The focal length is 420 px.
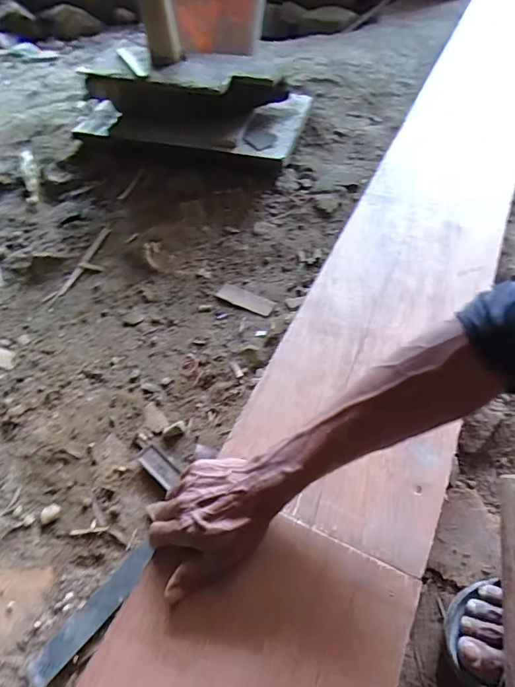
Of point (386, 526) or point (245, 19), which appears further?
point (245, 19)

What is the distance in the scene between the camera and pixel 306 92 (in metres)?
1.017

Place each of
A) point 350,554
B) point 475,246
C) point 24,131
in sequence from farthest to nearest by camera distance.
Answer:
point 24,131 → point 475,246 → point 350,554

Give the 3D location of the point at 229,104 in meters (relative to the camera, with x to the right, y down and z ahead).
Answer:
(-0.057, -0.489, 0.849)

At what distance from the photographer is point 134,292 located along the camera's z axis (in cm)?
74.6

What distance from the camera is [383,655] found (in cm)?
34.8

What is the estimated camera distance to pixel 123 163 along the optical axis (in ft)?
2.942

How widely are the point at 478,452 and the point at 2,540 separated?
60.8 cm

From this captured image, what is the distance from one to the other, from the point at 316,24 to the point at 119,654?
1.593m

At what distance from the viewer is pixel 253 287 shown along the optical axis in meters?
0.737

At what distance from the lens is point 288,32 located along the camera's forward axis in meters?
1.297

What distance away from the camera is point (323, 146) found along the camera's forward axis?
0.946 metres

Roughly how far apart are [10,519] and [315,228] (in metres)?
0.684

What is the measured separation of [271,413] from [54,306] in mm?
479

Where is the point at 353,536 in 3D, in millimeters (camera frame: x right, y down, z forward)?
(95, 190, 411)

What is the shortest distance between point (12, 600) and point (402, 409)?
19.28 inches

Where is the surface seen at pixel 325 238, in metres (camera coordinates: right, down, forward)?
(0.132, -0.202, 0.802)

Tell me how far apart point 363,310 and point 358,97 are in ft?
2.401

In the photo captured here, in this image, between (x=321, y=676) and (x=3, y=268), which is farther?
(x=3, y=268)

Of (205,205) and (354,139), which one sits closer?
(205,205)

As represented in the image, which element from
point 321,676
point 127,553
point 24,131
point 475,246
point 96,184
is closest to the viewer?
point 321,676

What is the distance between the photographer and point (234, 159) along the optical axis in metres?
0.854

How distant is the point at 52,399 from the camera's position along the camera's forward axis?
2.076 ft
